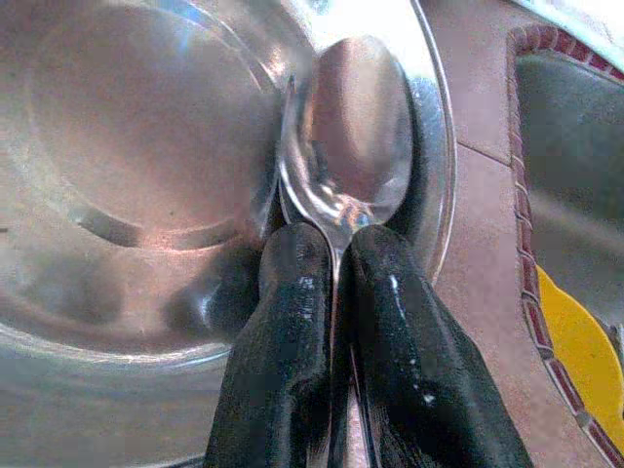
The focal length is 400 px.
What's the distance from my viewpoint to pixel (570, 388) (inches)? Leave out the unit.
5.7
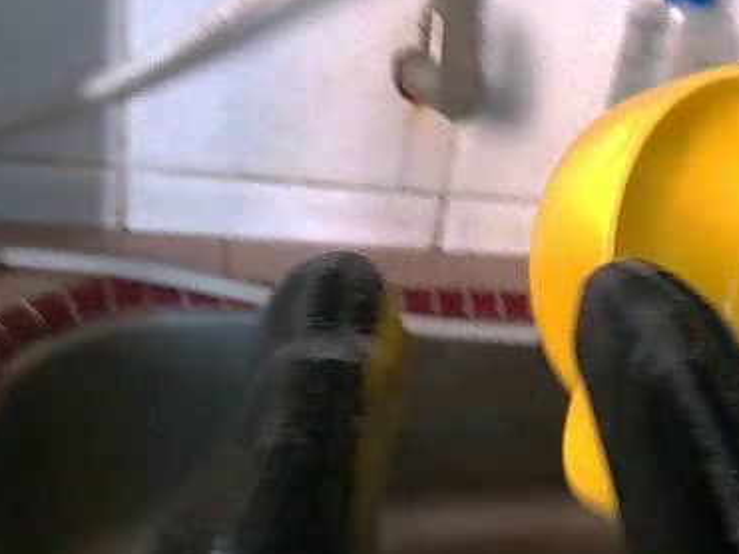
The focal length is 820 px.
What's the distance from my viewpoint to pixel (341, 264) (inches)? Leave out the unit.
3.8
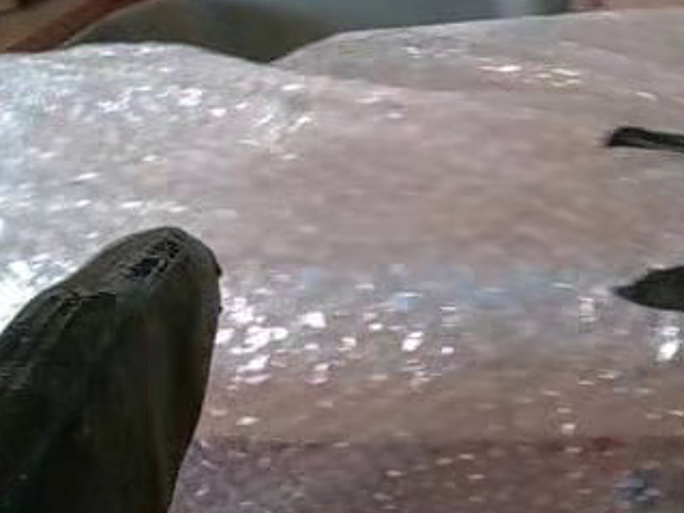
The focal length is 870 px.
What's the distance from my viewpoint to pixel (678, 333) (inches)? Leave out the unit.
9.2
